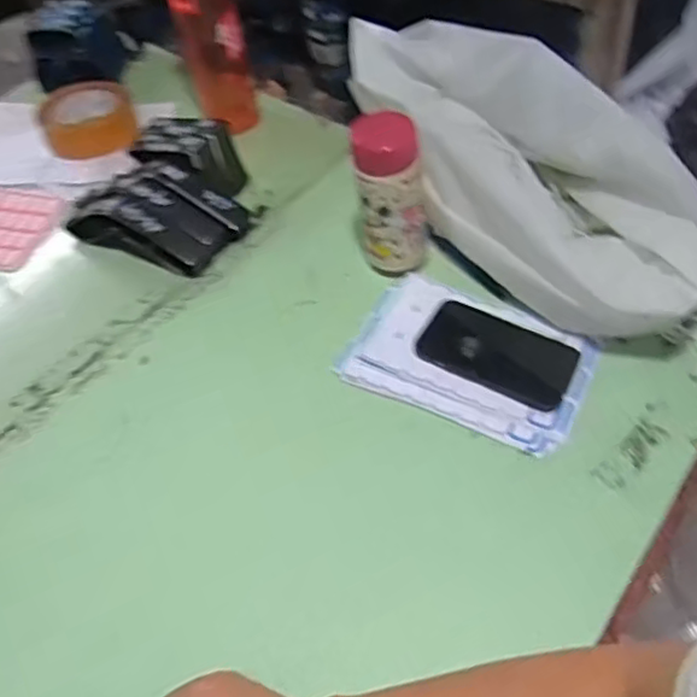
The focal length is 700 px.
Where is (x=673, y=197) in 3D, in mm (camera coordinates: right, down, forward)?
(285, -132, 583)

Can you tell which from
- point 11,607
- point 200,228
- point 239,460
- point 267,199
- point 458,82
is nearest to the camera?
point 11,607

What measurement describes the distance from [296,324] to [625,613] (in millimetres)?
393

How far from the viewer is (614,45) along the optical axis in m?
0.612

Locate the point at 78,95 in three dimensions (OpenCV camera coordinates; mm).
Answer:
(-360, -340, 950)

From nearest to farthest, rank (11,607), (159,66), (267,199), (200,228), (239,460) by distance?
1. (11,607)
2. (239,460)
3. (200,228)
4. (267,199)
5. (159,66)

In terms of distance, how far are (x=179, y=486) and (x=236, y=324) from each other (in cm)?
18.2

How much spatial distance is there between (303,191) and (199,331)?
0.227m

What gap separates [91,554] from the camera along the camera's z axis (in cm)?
57.9

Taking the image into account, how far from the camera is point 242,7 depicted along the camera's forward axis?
3.405ft

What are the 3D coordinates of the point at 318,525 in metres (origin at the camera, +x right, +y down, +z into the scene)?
(-0.023, 0.144, 0.595)

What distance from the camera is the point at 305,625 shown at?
563 mm

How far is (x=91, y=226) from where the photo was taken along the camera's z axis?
2.659 ft

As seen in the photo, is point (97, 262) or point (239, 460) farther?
point (97, 262)

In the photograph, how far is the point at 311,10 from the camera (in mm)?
866

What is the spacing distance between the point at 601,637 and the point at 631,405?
0.651 ft

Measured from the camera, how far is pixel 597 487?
1.886 feet

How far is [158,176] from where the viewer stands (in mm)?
794

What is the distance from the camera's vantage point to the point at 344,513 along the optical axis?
0.598 meters

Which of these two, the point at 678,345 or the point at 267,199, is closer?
the point at 678,345

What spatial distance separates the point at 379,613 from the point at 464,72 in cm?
51.2

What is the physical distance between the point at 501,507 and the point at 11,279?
0.598 m

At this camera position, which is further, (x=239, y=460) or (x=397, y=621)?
(x=239, y=460)
